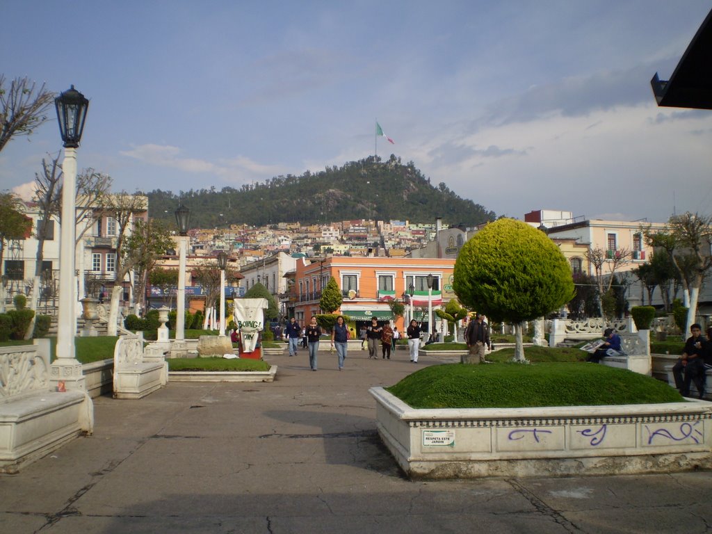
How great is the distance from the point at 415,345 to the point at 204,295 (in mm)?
43823

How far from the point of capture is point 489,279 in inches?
341

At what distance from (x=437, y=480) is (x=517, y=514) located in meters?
1.11

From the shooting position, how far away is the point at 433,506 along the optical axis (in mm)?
5590

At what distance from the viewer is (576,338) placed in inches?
1090

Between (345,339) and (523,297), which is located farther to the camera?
(345,339)

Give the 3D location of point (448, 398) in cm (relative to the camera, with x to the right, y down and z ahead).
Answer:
(97, 138, 675)

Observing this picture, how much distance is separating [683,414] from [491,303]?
2.72 metres

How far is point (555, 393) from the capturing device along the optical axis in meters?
6.93

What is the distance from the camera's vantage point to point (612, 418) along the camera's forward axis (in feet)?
21.5

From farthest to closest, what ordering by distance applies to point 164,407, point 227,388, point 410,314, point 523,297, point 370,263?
point 370,263 → point 410,314 → point 227,388 → point 164,407 → point 523,297

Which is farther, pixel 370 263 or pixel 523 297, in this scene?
pixel 370 263

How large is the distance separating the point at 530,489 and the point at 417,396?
5.05ft

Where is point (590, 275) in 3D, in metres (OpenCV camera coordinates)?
(19.11, 0.71, 52.56)

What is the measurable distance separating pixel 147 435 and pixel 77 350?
17.4 ft

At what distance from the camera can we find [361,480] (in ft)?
21.5

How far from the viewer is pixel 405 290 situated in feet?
189

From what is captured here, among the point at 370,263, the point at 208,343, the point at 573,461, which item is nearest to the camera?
the point at 573,461

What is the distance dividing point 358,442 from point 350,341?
27846 mm

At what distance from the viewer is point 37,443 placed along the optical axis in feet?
23.0

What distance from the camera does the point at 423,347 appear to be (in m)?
32.1

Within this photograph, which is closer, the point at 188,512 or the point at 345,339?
the point at 188,512

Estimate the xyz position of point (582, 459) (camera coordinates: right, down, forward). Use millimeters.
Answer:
(2274, 1931, 6484)
